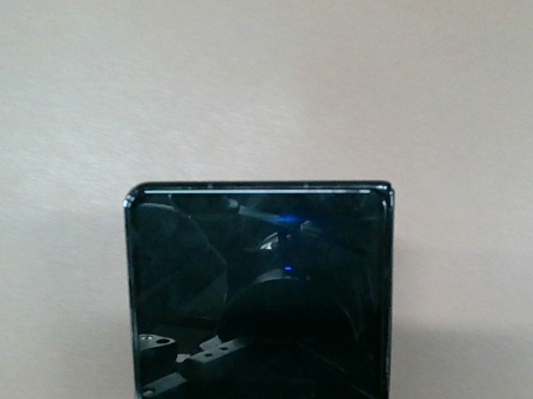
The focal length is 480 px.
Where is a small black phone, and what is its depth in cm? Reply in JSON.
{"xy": [259, 280], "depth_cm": 12.2}
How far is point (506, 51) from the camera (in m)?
0.199
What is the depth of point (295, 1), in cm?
19.0
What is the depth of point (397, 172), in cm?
19.6
